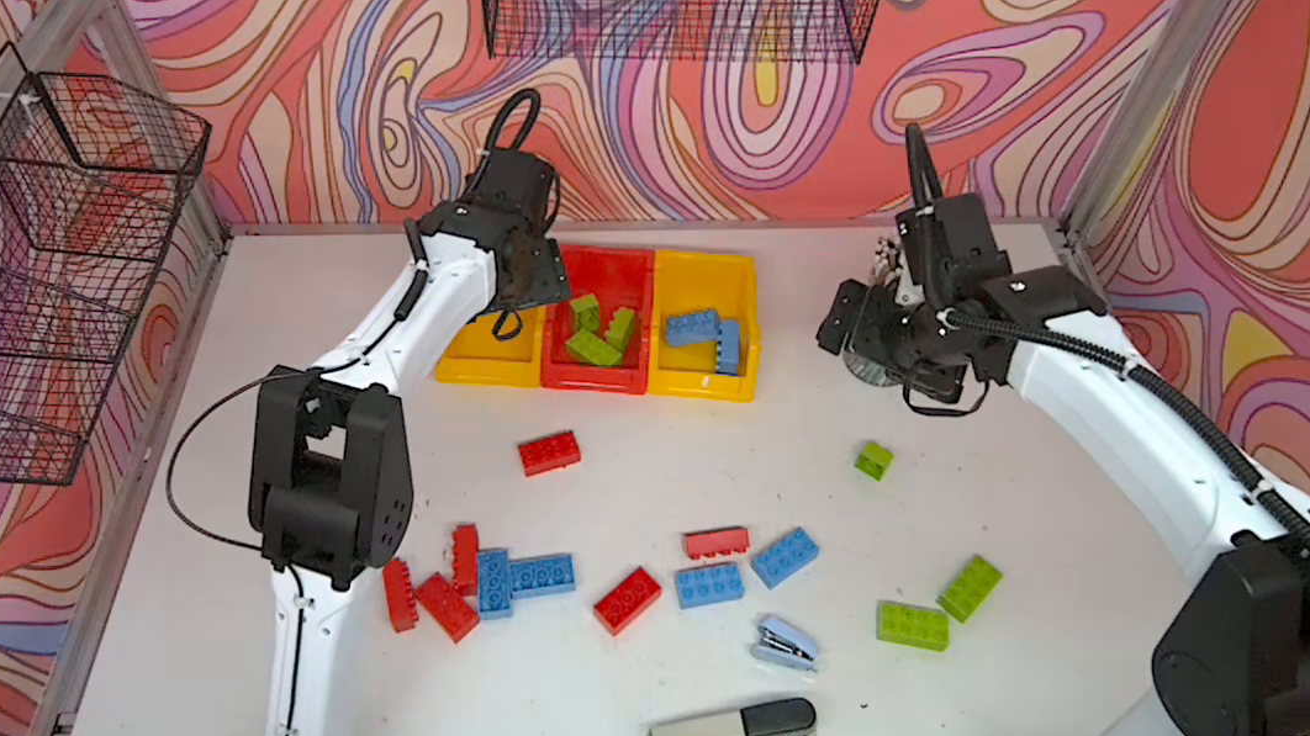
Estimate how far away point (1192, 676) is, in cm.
48.4
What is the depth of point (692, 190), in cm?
125.5
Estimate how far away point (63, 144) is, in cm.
89.4
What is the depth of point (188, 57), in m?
1.077
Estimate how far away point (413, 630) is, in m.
0.880
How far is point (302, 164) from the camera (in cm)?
121.0
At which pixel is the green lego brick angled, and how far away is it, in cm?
(976, 582), 89.5 cm
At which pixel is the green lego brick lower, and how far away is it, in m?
(922, 629), 0.867 m
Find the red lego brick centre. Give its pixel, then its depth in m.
(634, 594), 0.893 m
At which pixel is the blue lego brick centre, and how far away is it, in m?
(711, 583), 0.902 m
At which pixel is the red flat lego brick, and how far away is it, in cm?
(708, 543), 92.5 cm
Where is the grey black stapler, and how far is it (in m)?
(785, 724), 0.780 m
